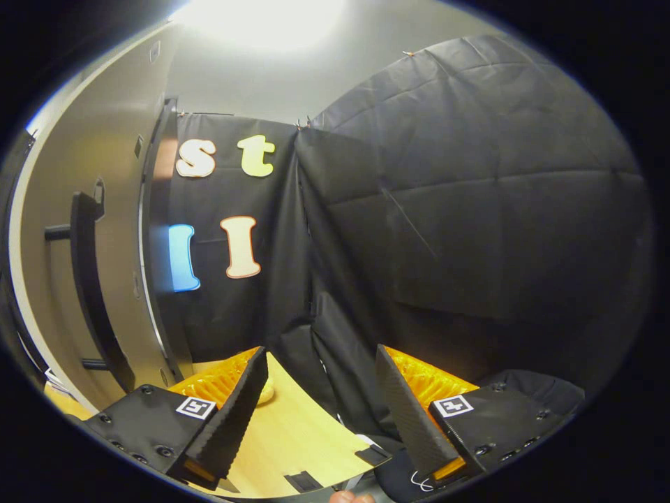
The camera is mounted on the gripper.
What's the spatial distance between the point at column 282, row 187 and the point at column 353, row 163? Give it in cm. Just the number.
48.5
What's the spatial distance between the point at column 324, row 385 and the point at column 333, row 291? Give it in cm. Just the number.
61.2
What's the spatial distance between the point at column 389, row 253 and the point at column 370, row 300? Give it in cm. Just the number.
22.8
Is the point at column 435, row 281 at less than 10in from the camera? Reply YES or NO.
NO
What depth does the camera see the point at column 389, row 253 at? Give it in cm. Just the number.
68.5
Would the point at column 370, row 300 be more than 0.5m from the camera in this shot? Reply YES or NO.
YES
